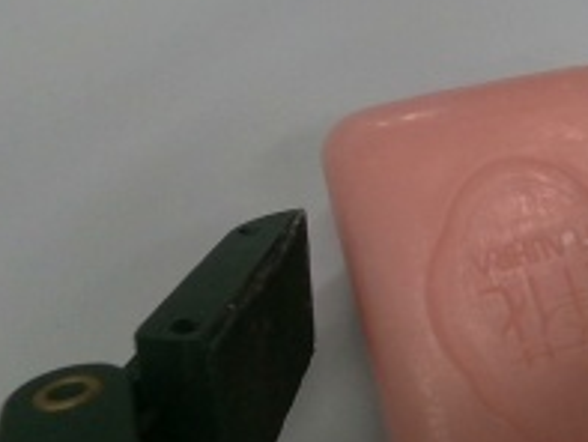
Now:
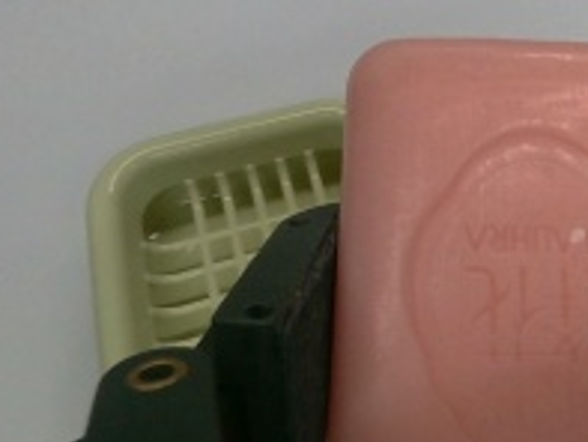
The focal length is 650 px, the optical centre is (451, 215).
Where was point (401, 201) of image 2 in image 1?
moved
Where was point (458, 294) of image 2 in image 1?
moved
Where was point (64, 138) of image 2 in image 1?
out of view
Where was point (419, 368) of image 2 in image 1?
moved
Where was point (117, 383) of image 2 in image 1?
on the gripper
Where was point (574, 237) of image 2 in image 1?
moved
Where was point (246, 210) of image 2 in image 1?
out of view
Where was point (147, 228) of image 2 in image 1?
out of view
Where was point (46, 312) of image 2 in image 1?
out of view
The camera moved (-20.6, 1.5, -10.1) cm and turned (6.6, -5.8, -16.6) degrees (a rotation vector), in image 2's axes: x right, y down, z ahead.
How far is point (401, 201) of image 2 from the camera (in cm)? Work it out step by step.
Same point in image 1: it moved, so can't triangulate
Estimated depth ≈ 8.2 cm
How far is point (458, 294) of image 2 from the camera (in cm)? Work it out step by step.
Same point in image 1: it moved, so can't triangulate
Estimated depth ≈ 7.9 cm
